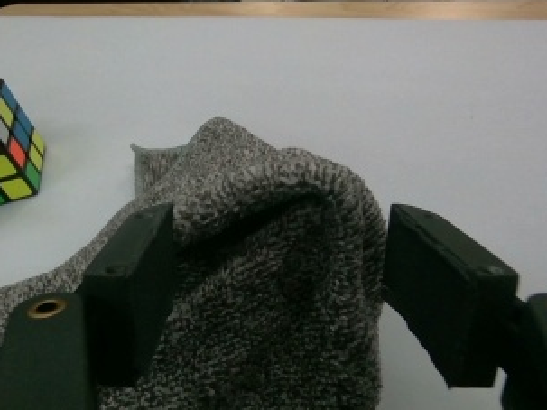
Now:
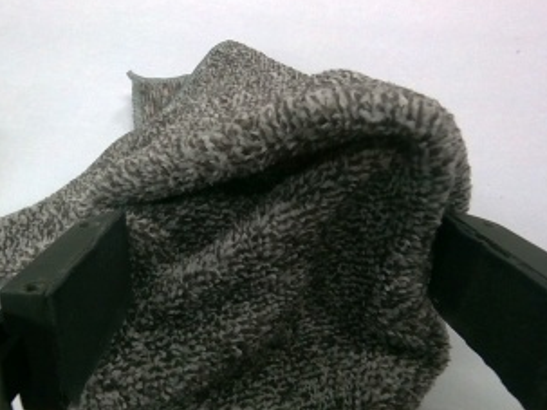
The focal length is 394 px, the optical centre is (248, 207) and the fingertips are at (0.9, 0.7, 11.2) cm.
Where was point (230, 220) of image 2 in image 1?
[205, 276]
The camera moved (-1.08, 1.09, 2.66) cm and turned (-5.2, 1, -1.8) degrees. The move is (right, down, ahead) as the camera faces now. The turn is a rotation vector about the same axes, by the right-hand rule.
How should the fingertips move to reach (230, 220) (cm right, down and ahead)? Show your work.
Same point in image 1: (205, 276)
Lens distortion: small
With the camera's turn undone = (205, 276) rotated by (5.2, -1, 1.8) degrees = (197, 238)
Parallax in x = 197 - 230 = -33 px
Pixels from centre = 197 - 248 = -51 px
Depth = (focal length * move right - pixels from centre * move ahead) / parallax = (394 * (-1.08) - (-51) * 2.66) / (-33) = (-425.52 - (-135.66)) / (-33) = -289.86 / (-33) = 8.8 cm
Right of the camera = (x - centre x) * depth / focal length = (230 - 248) * 8.8 / 394 = -0.4 cm
Down from the camera = (y - centre y) * depth / focal length = (220 - 207) * 8.8 / 394 = 0.3 cm
From the fingertips = (right, down, depth) - fingertips = (-0.4, 0.3, 8.8) - (0.9, 0.7, 11.2) = (-1.3, -0.4, -2.4) cm
Would closing now pinch that exact spot? maybe
